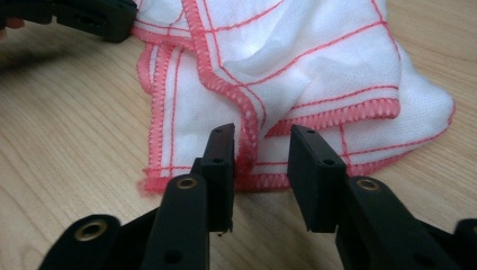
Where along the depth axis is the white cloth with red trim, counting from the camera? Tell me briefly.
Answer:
Estimated at 4.3 in.
